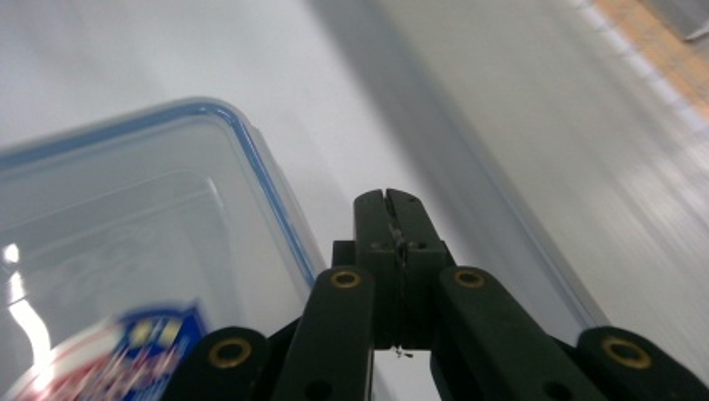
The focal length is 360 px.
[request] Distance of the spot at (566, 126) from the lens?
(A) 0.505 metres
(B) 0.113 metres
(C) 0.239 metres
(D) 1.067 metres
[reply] C
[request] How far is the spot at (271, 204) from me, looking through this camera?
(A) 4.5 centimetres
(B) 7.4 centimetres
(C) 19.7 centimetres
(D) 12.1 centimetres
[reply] C
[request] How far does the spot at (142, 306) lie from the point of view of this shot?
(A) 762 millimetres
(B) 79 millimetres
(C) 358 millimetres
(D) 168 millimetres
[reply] D
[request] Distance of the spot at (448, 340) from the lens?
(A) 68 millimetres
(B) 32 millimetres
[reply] A
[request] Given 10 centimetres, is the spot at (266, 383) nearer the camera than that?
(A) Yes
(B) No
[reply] A
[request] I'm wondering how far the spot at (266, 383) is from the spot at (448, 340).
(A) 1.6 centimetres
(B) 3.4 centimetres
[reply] B
